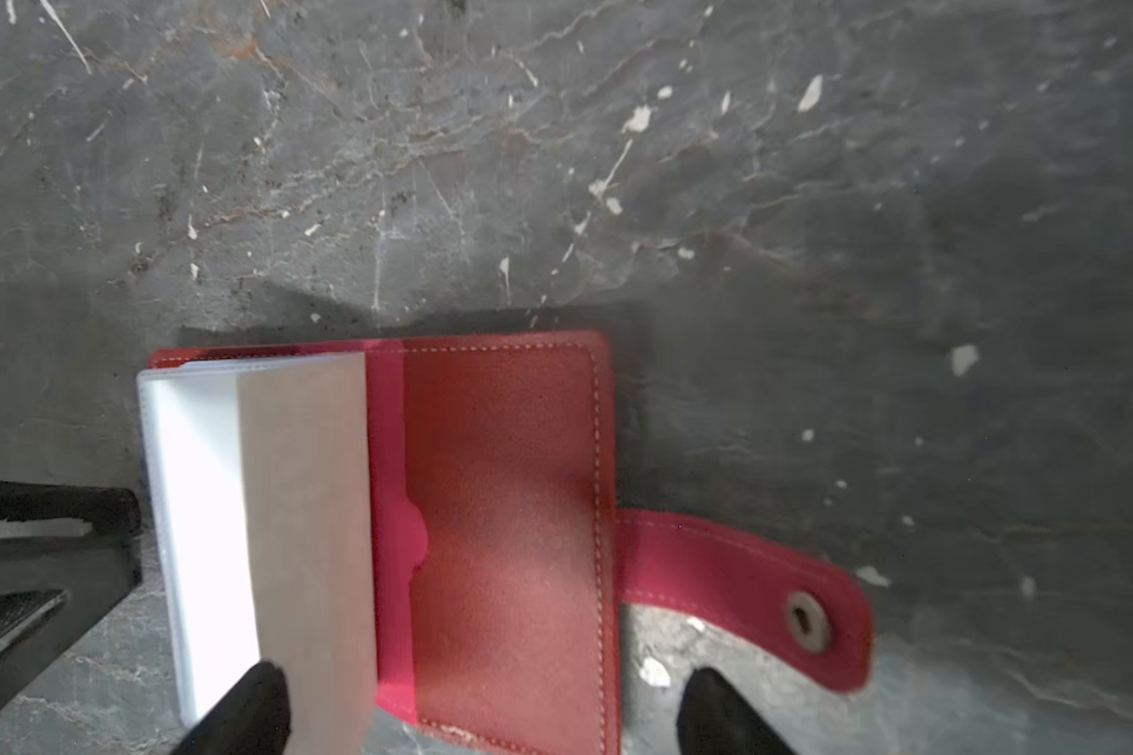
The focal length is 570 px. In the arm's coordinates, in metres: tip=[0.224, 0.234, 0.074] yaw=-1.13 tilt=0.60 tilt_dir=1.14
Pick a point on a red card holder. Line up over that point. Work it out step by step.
Red card holder: at (512, 554)
Going straight down, the gripper lands at: (567, 572)
Offset right in the image: about -0.014 m
Offset up in the image: about 0.003 m
Image right, in the arm's axes = (cos(yaw), sin(yaw)) = (cos(-1.13), sin(-1.13)) = (0.427, -0.904)
Image up, in the arm's axes = (-sin(yaw), cos(yaw)) = (0.904, 0.427)
Move = offset right * image right + offset up * image up = -0.014 * (0.427, -0.904) + 0.003 * (0.904, 0.427) = (-0.003, 0.014) m
Goal = tip + move = (0.224, 0.234) + (-0.003, 0.014) = (0.221, 0.248) m
Distance to move = sqrt((-0.003)^2 + 0.014^2) = 0.014 m
Lined up to begin with (within 0.02 m)? 0.014 < 0.02, so yes
